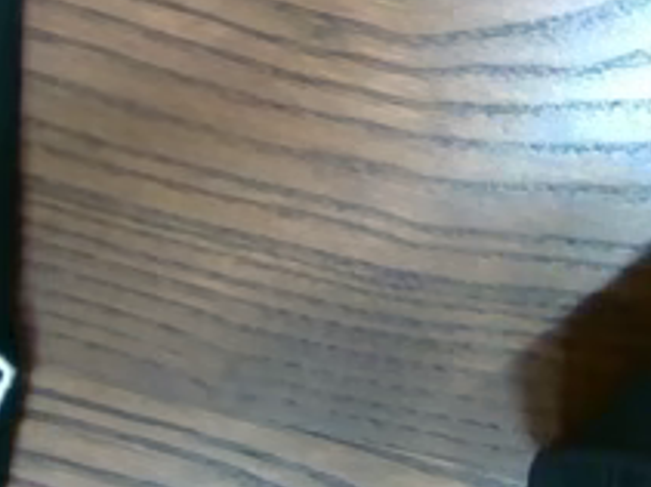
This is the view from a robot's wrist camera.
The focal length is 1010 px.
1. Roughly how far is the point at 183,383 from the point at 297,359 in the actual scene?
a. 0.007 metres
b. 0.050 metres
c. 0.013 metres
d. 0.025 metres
d. 0.025 metres
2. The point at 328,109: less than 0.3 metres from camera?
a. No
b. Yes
b. Yes
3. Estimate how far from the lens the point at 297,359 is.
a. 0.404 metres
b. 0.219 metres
b. 0.219 metres
